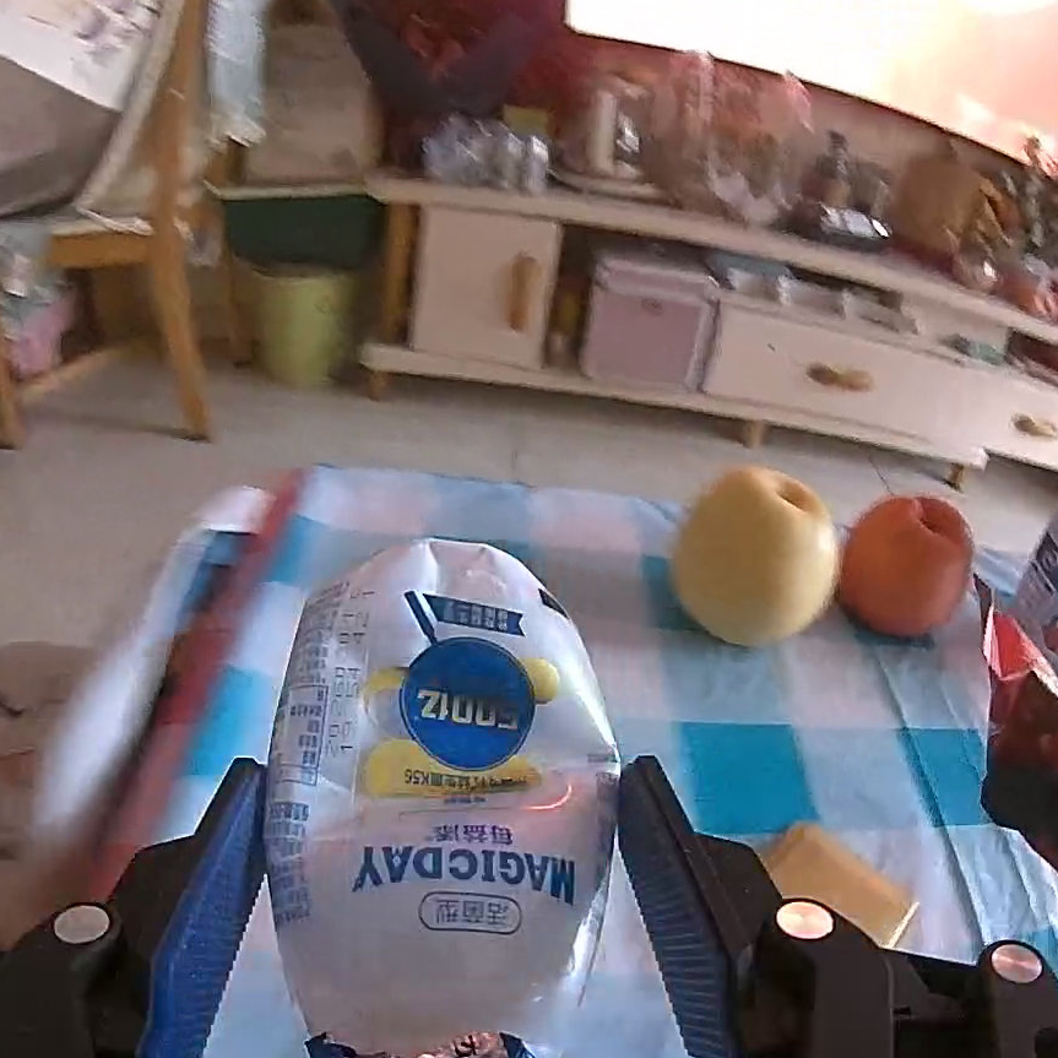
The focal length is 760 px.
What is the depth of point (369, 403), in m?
1.449
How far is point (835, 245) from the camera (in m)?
1.195
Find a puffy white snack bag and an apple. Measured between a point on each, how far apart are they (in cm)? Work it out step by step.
Puffy white snack bag: at (445, 761), depth ~ 11.4 cm
Apple: at (758, 541), depth ~ 29.8 cm
Gap across the image ~ 13.6 cm
Depth gap = 29.8 - 11.4 = 18.4 cm
Total distance = sqrt(gap across the image**2 + depth gap**2) = sqrt(13.6**2 + 18.4**2) = 22.9 cm
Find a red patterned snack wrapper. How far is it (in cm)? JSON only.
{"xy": [1031, 717], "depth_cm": 13.9}
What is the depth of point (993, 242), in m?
1.175
